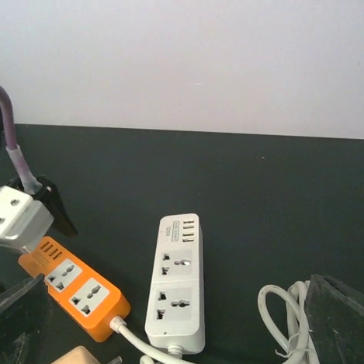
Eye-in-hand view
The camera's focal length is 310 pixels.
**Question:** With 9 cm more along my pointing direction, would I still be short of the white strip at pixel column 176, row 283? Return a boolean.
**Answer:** true

